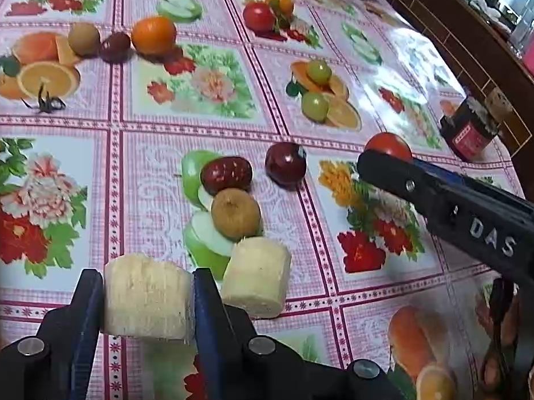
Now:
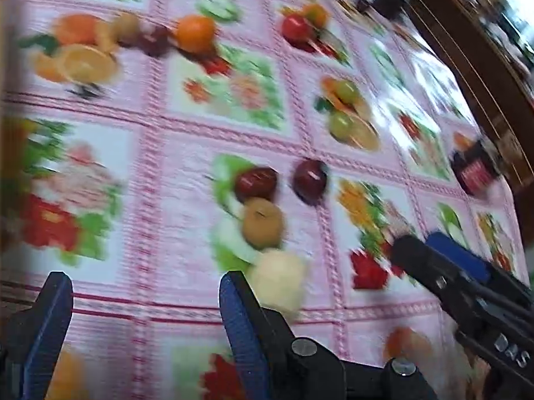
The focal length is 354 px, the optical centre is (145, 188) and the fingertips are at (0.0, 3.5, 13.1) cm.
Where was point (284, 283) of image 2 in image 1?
[262, 274]
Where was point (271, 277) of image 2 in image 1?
[247, 269]
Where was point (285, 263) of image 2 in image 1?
[262, 252]
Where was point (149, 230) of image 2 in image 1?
[117, 234]
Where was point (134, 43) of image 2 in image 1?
[94, 53]
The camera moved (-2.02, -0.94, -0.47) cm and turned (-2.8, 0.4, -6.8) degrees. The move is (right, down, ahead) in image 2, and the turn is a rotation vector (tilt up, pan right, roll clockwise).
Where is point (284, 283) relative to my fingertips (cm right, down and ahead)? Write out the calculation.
In image 1: (262, 274)
Lens distortion: too large to triangulate
Depth by eye ≈ 16.0 cm
Right of the camera ≈ 6.8 cm
Down from the camera ≈ 4.7 cm
Offset = (right, down, depth) - fingertips = (6.8, 4.7, 16.0) - (0.0, 3.5, 13.1) = (6.8, 1.2, 2.9) cm
Would the fingertips close on that exact spot? no
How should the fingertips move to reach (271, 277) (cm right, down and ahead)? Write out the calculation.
In image 1: (247, 269)
Lens distortion: too large to triangulate
Depth by eye ≈ 16.3 cm
Right of the camera ≈ 6.2 cm
Down from the camera ≈ 4.4 cm
Offset = (right, down, depth) - fingertips = (6.2, 4.4, 16.3) - (0.0, 3.5, 13.1) = (6.2, 0.9, 3.2) cm
Would the fingertips close on that exact spot? no
